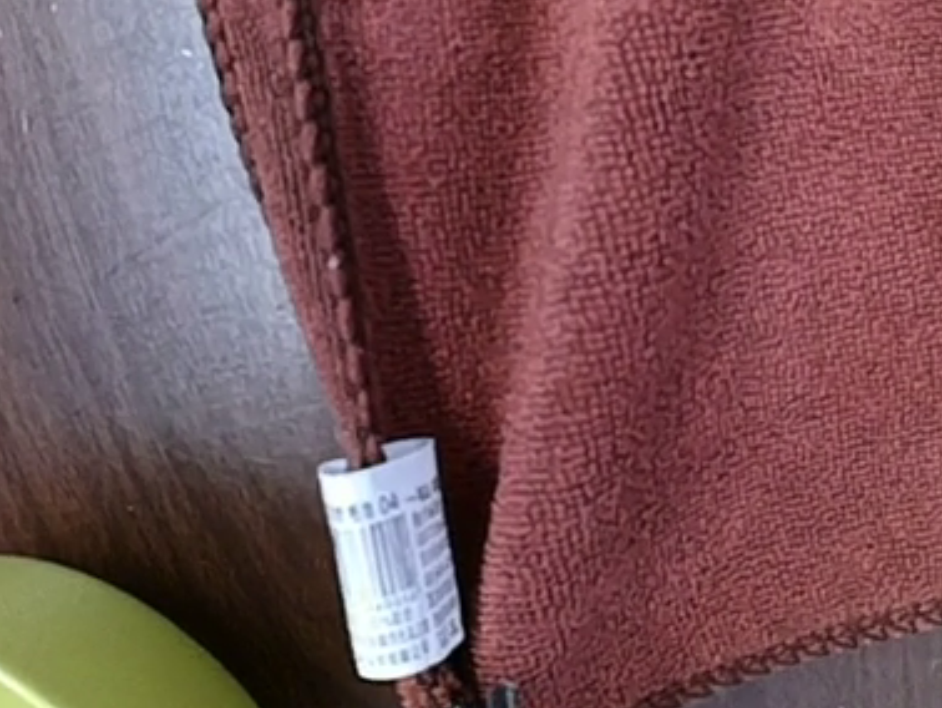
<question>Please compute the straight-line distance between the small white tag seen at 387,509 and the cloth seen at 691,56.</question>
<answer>Around 2.6 in.</answer>
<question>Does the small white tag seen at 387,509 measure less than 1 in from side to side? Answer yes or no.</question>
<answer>Yes.</answer>
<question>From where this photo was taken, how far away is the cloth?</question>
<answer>Around 3.9 in.</answer>
